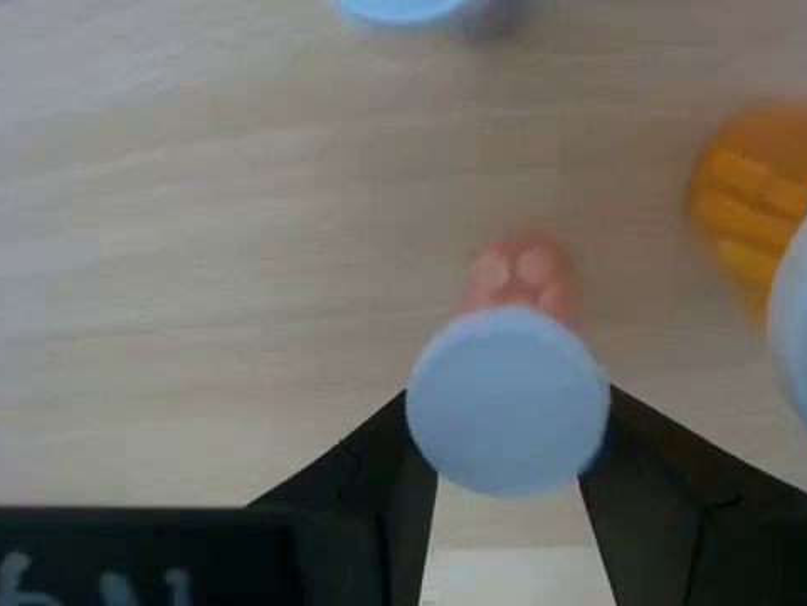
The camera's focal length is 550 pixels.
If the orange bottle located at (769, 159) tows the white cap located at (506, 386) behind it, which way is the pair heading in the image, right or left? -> right
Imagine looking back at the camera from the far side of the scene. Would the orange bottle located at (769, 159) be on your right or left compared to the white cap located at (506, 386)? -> left
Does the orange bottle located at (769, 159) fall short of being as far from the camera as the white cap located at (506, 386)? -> no
